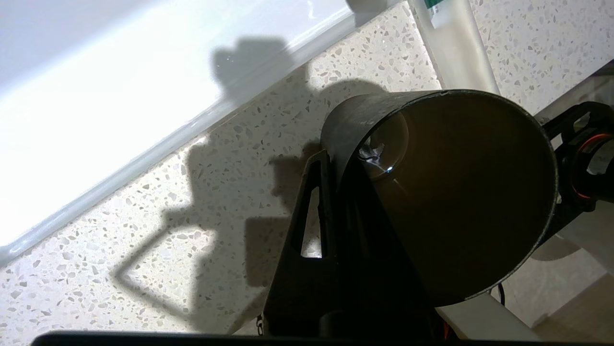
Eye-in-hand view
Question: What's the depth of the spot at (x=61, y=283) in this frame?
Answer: roughly 19.0 cm

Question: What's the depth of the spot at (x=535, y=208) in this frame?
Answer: roughly 12.2 cm

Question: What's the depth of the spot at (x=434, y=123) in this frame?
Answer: roughly 16.9 cm

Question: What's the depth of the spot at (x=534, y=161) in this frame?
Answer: roughly 11.8 cm

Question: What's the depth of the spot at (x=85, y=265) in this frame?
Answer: roughly 19.1 cm

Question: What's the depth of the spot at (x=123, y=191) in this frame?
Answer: roughly 18.7 cm

